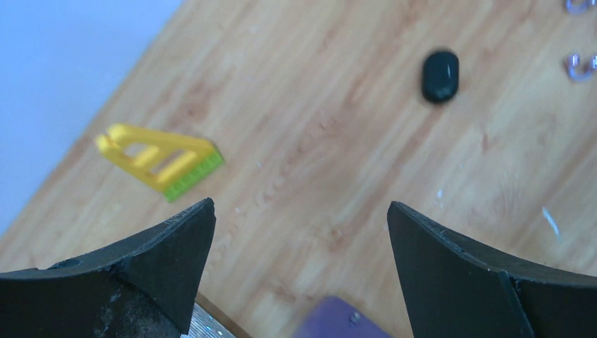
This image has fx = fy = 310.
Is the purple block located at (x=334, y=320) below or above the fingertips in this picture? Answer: The purple block located at (x=334, y=320) appears below the fingertips in the picture.
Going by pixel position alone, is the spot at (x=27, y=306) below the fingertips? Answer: Yes.
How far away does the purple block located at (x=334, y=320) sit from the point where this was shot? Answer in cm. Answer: Around 28.8 centimetres.
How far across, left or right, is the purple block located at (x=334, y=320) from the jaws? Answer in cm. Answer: For the purple block located at (x=334, y=320): 3.1 centimetres to the right.
